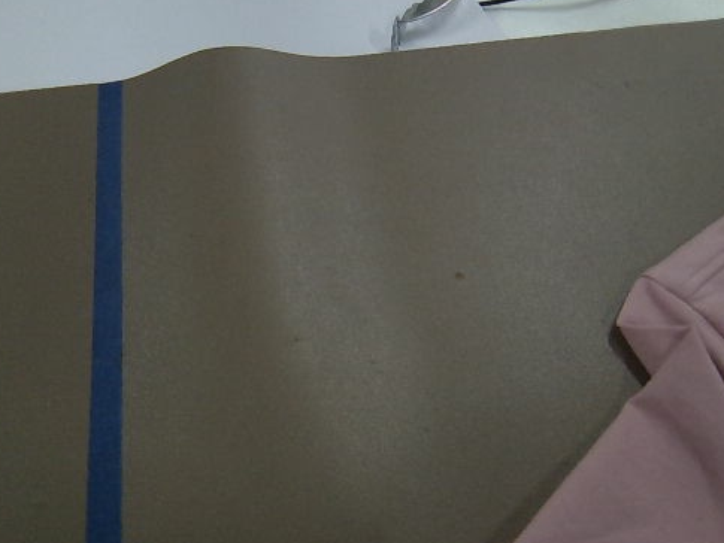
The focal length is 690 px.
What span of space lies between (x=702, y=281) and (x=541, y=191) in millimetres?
64

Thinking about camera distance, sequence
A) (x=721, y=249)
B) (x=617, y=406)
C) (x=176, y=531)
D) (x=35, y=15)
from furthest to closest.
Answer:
(x=35, y=15)
(x=721, y=249)
(x=617, y=406)
(x=176, y=531)

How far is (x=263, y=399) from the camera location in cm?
21.6

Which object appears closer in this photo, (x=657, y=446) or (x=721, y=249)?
(x=657, y=446)

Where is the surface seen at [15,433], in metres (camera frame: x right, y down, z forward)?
(-0.105, 0.049, 0.207)

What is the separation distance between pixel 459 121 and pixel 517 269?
7.2 cm

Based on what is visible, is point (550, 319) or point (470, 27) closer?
point (550, 319)

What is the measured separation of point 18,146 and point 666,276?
24.5 cm

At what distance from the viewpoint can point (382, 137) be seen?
0.277m

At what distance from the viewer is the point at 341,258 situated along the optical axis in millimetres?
245

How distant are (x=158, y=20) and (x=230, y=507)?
36.9 cm

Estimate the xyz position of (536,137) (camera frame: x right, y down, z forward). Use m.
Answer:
(0.069, -0.053, 0.280)

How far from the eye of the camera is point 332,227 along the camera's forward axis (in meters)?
0.252

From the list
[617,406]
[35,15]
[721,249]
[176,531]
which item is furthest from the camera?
[35,15]

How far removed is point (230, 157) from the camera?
0.267 meters

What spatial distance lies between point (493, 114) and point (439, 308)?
0.312 ft

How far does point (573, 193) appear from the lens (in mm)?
266

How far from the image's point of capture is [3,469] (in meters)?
0.201

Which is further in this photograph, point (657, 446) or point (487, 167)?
point (487, 167)

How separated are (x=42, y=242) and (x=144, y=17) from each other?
0.274m

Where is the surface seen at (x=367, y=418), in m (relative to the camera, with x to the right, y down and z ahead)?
(0.002, 0.045, 0.214)

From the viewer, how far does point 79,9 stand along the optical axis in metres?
0.465

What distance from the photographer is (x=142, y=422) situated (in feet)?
0.689
